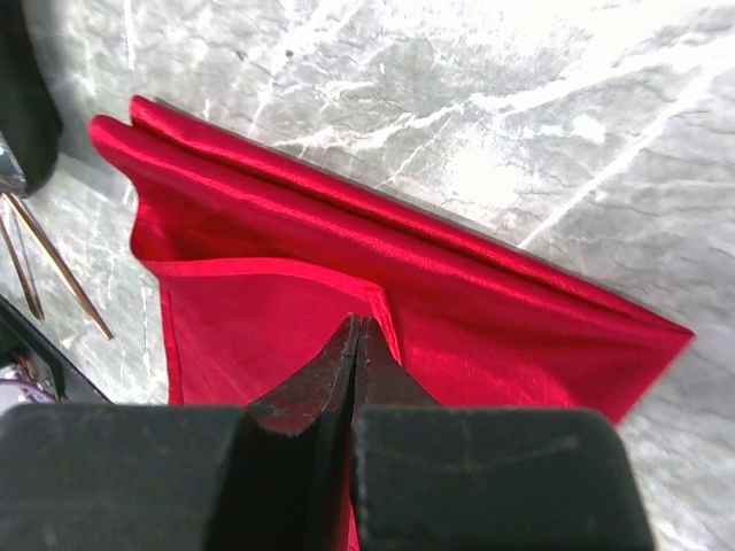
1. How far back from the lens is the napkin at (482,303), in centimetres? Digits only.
14.9
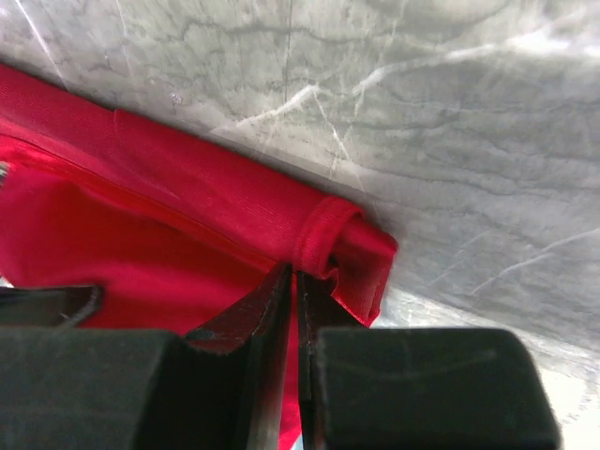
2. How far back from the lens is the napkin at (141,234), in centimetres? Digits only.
15.6
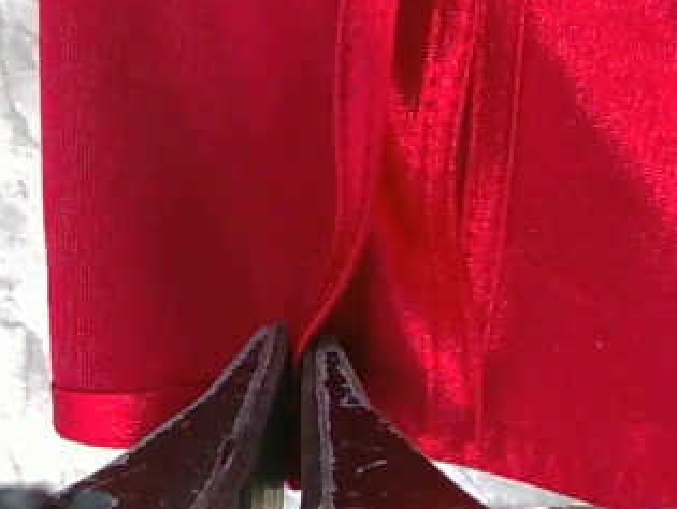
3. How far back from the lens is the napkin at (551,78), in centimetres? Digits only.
13.3
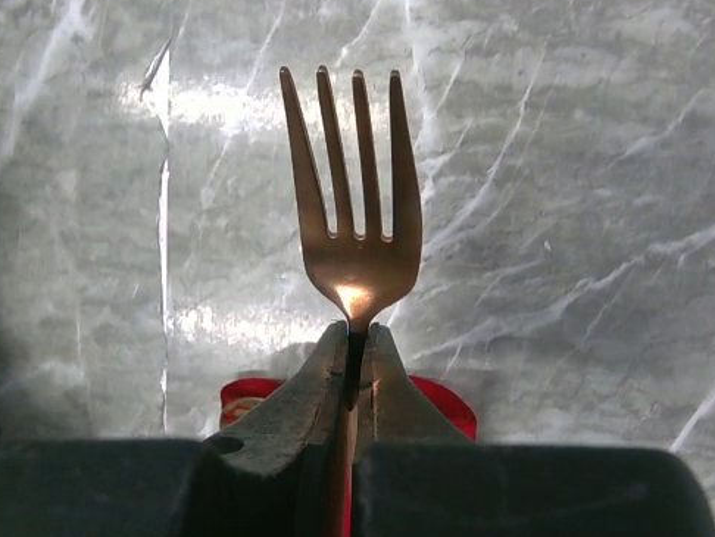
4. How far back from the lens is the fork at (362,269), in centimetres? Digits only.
12.8
